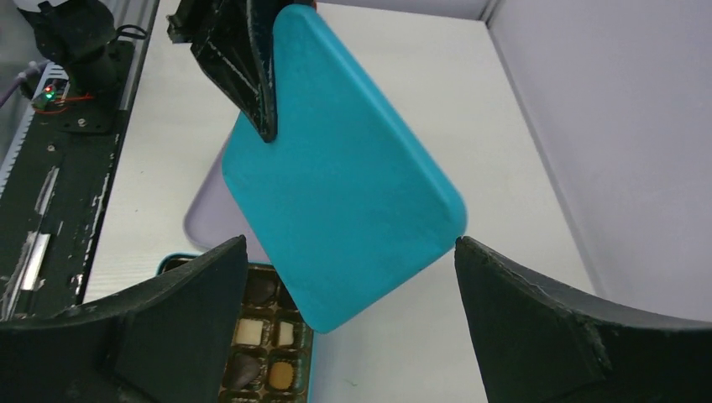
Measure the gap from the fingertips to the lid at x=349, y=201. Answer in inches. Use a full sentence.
Right now, the lid at x=349, y=201 is 3.5 in from the gripper tips.
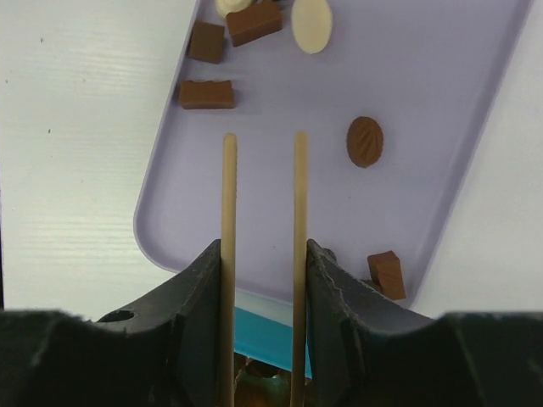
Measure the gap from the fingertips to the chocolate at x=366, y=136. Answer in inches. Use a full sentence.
Right now, the chocolate at x=366, y=136 is 5.7 in from the gripper tips.
